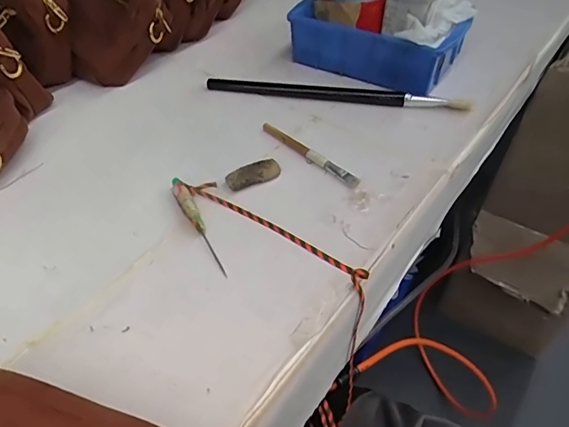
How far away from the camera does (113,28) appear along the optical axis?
0.544m

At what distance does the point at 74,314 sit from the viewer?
34.5 cm

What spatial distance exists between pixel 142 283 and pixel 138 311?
0.084 feet

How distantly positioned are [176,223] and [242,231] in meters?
0.058

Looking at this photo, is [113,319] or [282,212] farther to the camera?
[282,212]

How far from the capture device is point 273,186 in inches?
17.06

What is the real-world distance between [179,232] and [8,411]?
18.5cm

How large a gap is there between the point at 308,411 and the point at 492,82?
50.6 cm

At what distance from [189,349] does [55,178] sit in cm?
24.9

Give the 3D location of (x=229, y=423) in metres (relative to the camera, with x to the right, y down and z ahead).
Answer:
(-0.034, 0.129, 0.288)

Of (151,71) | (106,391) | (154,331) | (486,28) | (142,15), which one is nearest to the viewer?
(106,391)

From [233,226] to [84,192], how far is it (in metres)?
0.162

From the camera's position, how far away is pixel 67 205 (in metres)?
0.442

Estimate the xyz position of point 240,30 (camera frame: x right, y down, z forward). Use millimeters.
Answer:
(-57, -238, 606)

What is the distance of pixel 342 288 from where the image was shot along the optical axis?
0.350 metres

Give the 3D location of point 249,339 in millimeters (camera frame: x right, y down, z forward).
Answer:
(-25, 90, 332)

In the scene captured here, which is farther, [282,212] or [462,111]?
[462,111]

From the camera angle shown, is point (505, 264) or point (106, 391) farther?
point (505, 264)

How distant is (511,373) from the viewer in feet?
3.703

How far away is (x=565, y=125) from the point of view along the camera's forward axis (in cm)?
69.4

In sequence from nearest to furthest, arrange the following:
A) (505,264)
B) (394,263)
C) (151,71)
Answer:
1. (394,263)
2. (151,71)
3. (505,264)

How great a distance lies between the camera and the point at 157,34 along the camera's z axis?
562 millimetres

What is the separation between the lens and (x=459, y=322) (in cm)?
121.0
